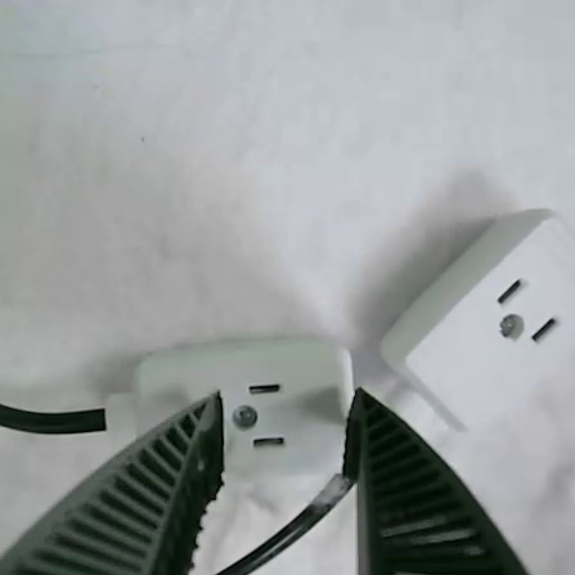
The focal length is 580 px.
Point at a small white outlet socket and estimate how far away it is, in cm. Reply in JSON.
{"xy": [287, 389], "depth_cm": 12.4}
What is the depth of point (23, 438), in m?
0.141
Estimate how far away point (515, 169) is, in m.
0.140
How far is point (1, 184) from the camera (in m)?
0.133
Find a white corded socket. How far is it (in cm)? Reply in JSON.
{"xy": [524, 296], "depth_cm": 12.5}
